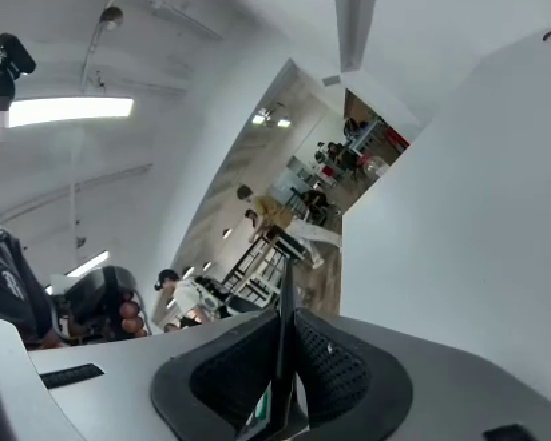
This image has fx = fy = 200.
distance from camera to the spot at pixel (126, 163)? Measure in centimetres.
241 centimetres

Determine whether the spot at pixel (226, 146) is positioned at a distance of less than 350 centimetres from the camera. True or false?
true

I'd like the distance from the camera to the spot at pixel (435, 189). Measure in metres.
0.37 metres

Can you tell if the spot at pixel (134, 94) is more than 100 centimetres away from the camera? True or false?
true

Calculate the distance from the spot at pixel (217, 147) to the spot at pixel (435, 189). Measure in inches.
99 inches

